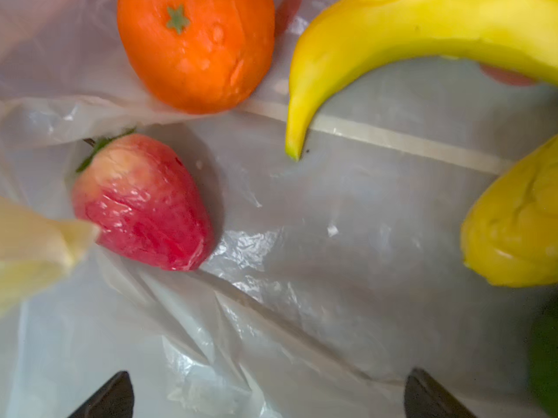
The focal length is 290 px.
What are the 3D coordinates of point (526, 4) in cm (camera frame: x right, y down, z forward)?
(10.0, -7.7, 12.7)

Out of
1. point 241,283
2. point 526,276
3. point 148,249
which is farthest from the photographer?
point 241,283

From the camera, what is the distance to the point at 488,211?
12.8 centimetres

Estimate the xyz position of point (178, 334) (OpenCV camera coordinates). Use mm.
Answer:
(-59, 70, 168)

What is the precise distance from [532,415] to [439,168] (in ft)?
0.37

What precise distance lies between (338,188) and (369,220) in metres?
0.02

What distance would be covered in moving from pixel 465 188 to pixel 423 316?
62 millimetres

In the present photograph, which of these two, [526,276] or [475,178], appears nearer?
[526,276]

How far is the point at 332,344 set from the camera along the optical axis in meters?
0.15

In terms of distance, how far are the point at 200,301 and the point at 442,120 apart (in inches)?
6.20

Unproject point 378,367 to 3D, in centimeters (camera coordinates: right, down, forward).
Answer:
(5.0, 7.5, 14.7)

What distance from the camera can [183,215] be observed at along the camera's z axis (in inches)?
5.72

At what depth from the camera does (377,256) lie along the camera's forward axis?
0.15 metres

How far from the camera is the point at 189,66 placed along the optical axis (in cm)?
14.1

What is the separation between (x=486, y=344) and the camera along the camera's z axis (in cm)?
14.0

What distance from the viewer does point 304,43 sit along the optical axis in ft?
0.49

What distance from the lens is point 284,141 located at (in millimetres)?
166

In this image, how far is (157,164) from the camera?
0.14 metres

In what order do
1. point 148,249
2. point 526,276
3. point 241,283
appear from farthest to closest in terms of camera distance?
point 241,283 → point 148,249 → point 526,276

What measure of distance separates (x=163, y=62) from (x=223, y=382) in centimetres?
16.1

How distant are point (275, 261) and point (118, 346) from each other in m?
0.11

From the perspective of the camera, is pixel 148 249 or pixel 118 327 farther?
pixel 118 327

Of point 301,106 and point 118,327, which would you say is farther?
point 118,327
